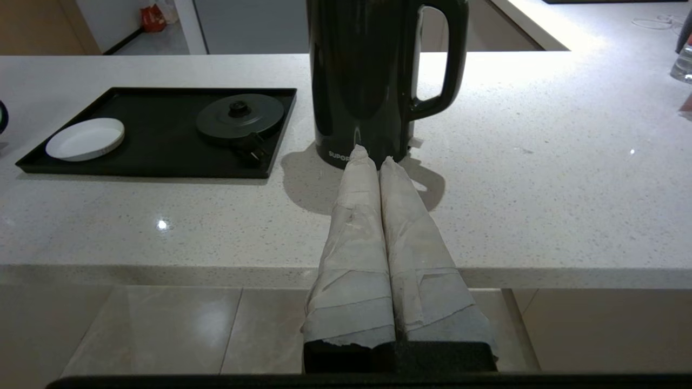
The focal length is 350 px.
**Question:** The point at (244, 231) — depth in inches?
**Answer:** Approx. 15.4 inches.

**Question:** In three-dimensional space, how far apart are the point at (614, 202) and the point at (661, 185) in inches?
**Answer:** Approx. 3.3 inches.

**Question:** Compute the norm of the vector from the point at (31, 168) to the point at (569, 239). Use inches.
**Answer:** Approx. 27.4 inches.

**Question:** Estimate the camera's range to the point at (661, 185). Use inches.
**Answer:** Approx. 17.2 inches.

